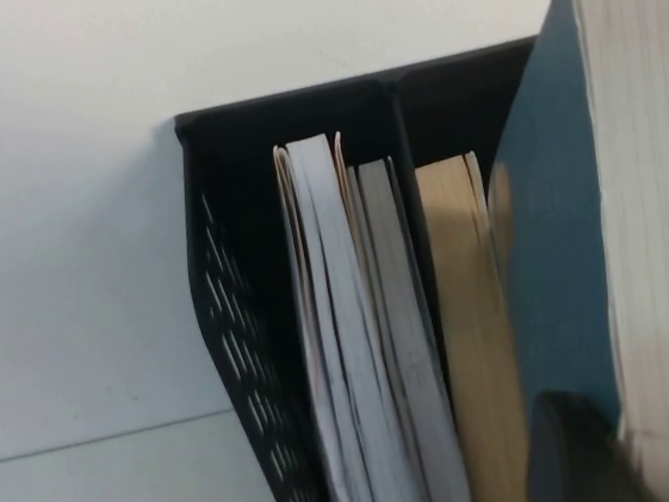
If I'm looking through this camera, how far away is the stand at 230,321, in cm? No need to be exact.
26 centimetres
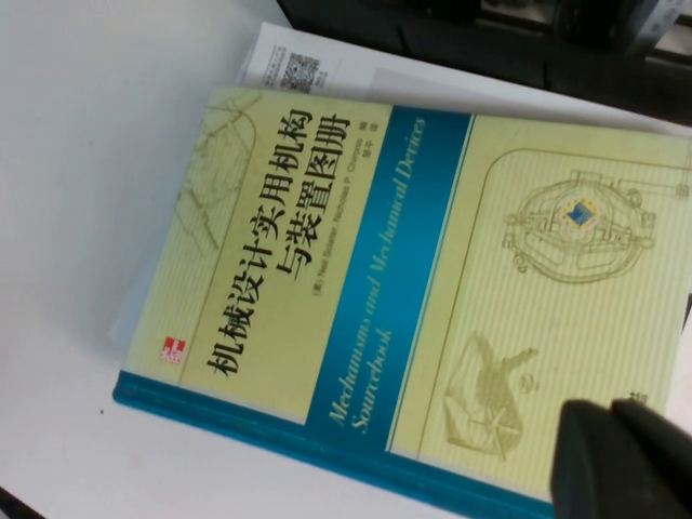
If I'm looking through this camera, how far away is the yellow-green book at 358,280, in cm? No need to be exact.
34 centimetres
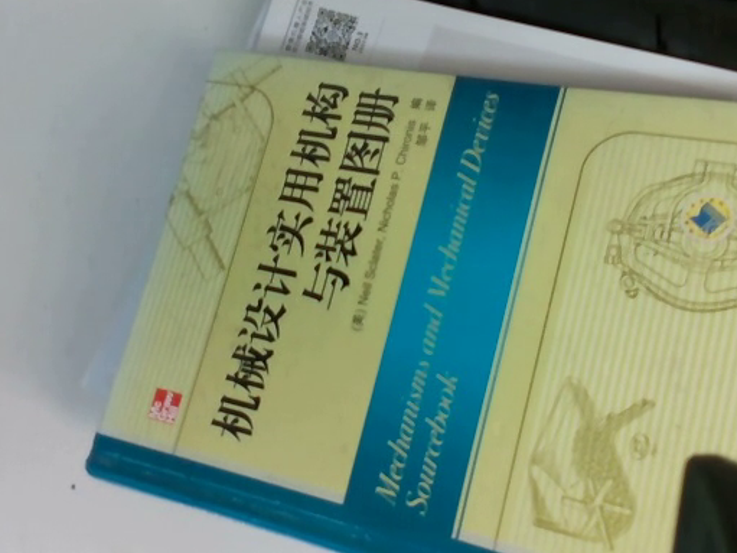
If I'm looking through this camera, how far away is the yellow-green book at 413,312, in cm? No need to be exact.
34 centimetres
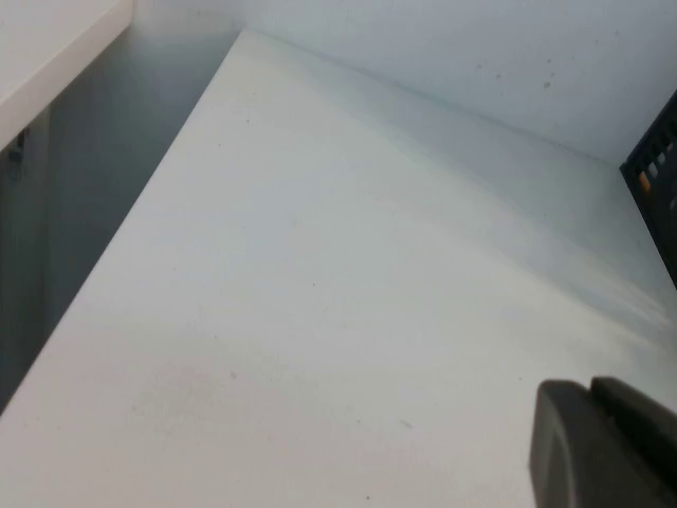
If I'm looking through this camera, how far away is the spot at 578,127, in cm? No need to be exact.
59 centimetres
